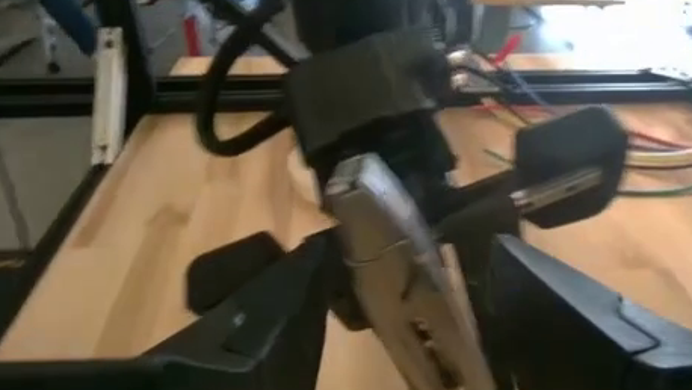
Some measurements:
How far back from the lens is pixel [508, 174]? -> 192 millimetres
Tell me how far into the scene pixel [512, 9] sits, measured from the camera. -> 1755 millimetres
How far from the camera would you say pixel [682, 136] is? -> 558 millimetres
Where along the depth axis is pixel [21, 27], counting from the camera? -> 3018 millimetres
